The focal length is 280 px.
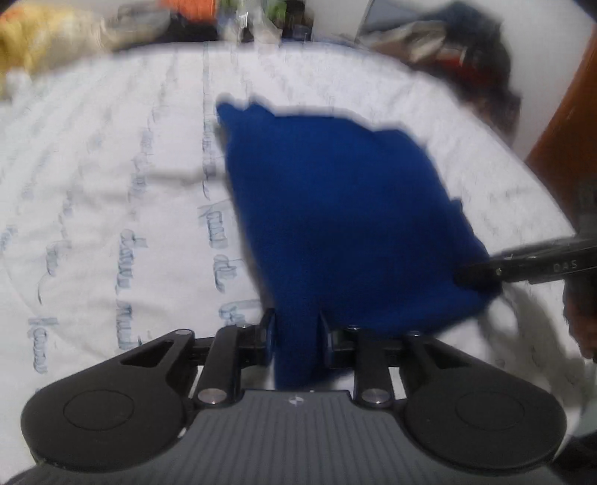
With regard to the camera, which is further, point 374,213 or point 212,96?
point 212,96

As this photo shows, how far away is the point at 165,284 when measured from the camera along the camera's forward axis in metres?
0.159

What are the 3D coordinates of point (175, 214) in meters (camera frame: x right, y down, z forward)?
(-0.089, -0.027, 0.194)

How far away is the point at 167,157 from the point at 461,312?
280 millimetres

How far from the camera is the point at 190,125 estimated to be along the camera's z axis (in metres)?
0.277

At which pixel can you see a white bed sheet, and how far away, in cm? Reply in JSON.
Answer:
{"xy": [111, 187], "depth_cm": 19.5}

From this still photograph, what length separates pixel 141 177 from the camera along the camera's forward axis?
208mm

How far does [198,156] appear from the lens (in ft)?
0.786

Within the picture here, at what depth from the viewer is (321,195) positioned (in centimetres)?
19.2

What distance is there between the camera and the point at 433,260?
18.4 cm

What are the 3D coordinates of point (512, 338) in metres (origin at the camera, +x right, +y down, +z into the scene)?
(0.207, 0.084, 0.194)

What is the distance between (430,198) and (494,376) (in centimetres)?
20.4

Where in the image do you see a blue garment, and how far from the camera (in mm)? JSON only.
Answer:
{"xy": [335, 205], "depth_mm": 188}

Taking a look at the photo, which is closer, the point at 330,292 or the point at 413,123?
the point at 330,292

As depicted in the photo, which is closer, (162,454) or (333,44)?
(162,454)

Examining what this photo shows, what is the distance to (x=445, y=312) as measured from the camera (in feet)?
0.548

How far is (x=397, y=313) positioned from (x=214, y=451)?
5.59 inches

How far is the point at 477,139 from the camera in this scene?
53.7 centimetres

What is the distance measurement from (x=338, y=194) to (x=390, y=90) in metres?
0.538
